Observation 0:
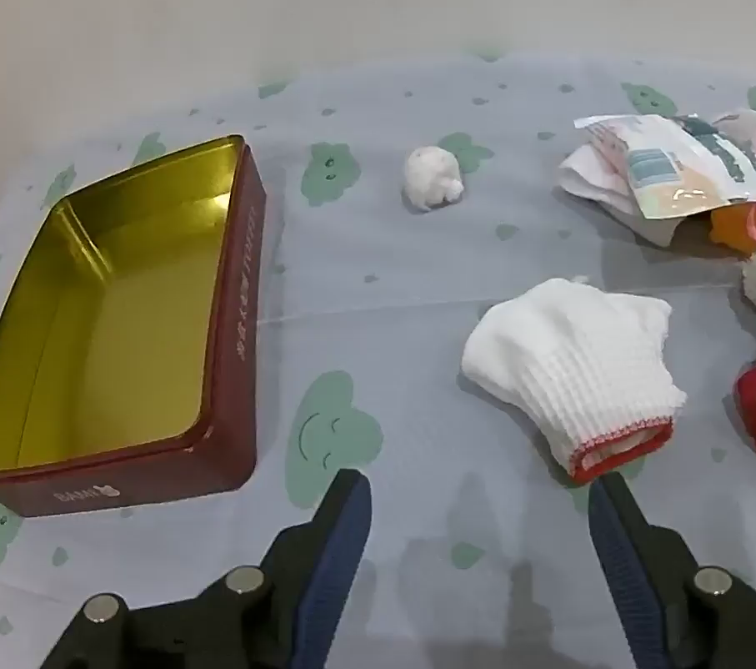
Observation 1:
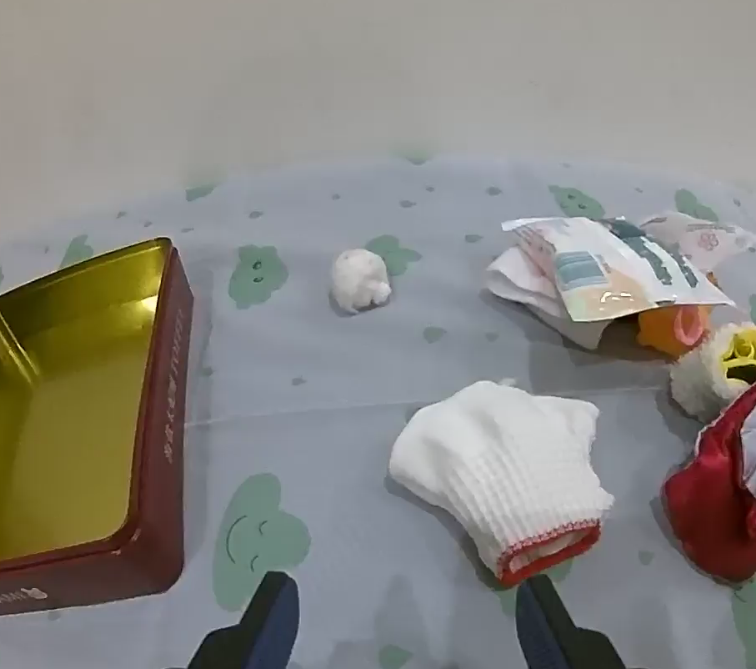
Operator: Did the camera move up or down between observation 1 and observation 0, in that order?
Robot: Down.
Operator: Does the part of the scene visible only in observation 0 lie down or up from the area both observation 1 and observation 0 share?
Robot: Down.
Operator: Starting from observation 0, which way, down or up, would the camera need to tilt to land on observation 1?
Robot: Up.
